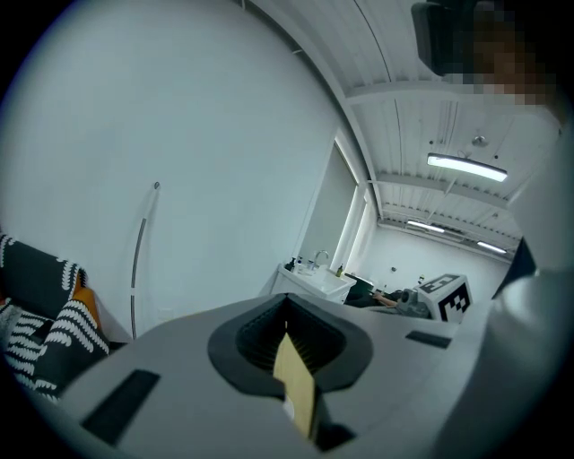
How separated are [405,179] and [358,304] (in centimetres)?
236.1

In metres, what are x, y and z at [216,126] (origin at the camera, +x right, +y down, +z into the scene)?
(-0.357, -0.541, 0.565)

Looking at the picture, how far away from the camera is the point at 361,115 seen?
4.185ft

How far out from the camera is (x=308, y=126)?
3.350ft

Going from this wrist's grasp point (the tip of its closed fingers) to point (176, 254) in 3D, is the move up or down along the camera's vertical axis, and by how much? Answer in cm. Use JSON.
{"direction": "down", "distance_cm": 7.3}

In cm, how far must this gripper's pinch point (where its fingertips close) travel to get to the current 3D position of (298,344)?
4.2

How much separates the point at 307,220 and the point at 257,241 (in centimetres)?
54.2

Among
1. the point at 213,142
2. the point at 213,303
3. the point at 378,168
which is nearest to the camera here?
the point at 213,142

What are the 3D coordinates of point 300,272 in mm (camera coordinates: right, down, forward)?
(136, 385, 1171)

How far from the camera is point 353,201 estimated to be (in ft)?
7.521

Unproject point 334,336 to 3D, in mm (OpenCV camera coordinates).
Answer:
(25, 54, 56)

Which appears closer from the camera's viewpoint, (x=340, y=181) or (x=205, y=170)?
(x=205, y=170)

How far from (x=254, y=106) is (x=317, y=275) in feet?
4.737

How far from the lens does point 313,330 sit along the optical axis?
2.78 inches

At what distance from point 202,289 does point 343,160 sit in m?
2.178

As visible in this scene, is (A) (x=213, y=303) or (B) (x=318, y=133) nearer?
(A) (x=213, y=303)

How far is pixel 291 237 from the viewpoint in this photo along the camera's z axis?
3.881 ft

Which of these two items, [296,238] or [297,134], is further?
[296,238]

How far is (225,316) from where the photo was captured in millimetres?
67

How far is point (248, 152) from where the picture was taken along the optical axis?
741 mm

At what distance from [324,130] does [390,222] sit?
3537mm

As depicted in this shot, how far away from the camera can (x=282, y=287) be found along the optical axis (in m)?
1.035

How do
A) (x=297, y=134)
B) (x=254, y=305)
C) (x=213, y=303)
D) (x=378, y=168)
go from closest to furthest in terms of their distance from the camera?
(x=254, y=305) → (x=213, y=303) → (x=297, y=134) → (x=378, y=168)

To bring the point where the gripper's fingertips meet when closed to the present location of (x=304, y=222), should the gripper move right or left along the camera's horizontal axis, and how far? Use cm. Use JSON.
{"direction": "right", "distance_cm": 17.5}

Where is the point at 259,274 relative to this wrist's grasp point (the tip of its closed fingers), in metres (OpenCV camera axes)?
(-0.204, 0.298, 0.912)

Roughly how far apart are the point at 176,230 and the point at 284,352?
2.323 feet

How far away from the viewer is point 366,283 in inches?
69.48
